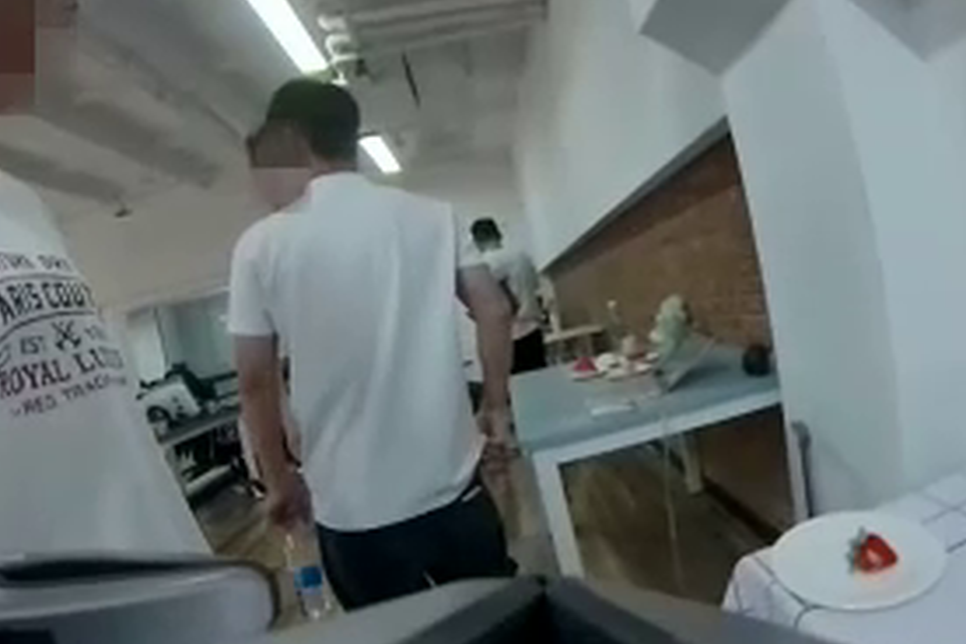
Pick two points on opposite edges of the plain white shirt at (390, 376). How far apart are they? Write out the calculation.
Physical size ≈ 63.4 cm
Opposite edges: (305, 192), (448, 500)
Size in pixels = √((448 − 305)² + (500 − 192)²) = 340 px
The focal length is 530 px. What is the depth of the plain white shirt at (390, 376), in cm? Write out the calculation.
Depth = focal length × physical size / size in pixels = 530 × 63.4 / 340 = 98.8 cm
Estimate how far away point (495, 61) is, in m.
3.703
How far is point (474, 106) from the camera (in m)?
4.491
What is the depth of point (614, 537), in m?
2.126
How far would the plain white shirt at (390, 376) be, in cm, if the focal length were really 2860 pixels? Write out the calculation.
Depth = focal length × physical size / size in pixels = 2860 × 63.4 / 340 = 533.3 cm
